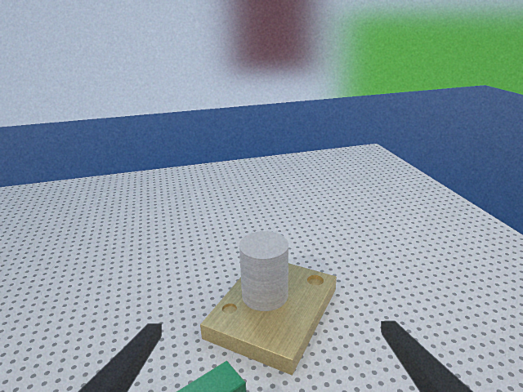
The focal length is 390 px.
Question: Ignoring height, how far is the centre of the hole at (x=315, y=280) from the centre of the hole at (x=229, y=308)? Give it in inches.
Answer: 4 inches.

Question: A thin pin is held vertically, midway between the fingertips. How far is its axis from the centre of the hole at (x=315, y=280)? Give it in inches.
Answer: 10 inches.

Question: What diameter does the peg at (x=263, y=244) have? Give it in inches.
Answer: 2 inches.

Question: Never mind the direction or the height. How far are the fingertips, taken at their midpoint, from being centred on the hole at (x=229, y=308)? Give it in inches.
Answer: 8 inches.

